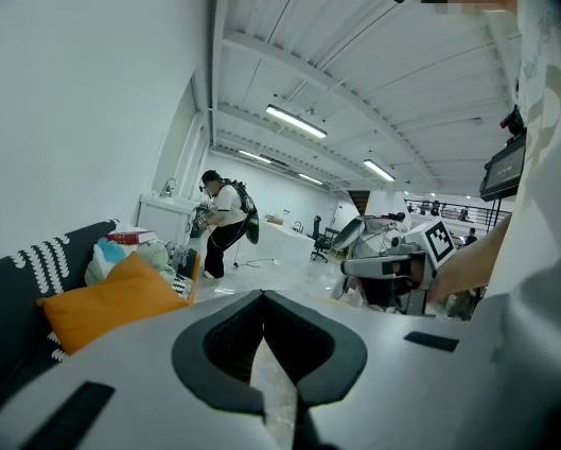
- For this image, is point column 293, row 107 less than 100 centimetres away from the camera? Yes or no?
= No.
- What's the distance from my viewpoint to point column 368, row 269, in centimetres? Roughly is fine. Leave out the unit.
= 24
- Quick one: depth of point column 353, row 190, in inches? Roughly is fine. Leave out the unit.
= 190
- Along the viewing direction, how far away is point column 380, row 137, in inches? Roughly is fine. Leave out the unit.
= 104
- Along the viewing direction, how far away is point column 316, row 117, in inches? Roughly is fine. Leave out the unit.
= 105
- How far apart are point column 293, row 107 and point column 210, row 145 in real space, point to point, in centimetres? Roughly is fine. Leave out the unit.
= 256
